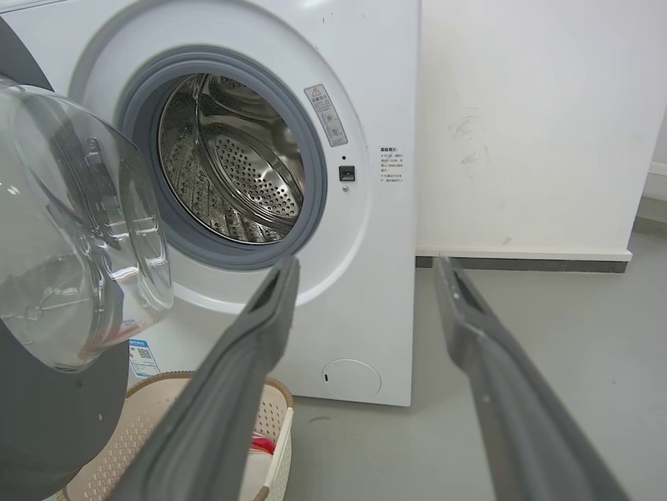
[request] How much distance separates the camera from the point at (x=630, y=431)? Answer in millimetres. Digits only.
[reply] 578
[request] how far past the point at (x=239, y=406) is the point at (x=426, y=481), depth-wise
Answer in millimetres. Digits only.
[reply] 487
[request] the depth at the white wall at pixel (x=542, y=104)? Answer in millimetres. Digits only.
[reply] 871
